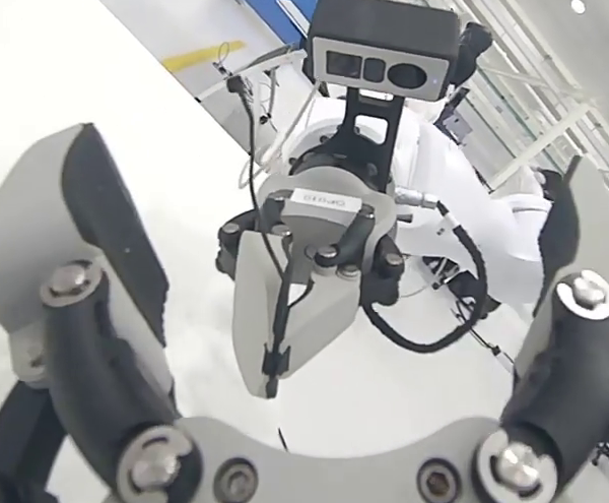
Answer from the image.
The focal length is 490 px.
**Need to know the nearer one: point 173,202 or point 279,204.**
Point 279,204

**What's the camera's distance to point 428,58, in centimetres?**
About 19 cm

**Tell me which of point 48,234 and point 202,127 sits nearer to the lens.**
Point 48,234

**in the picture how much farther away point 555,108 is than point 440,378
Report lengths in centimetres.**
About 212 cm

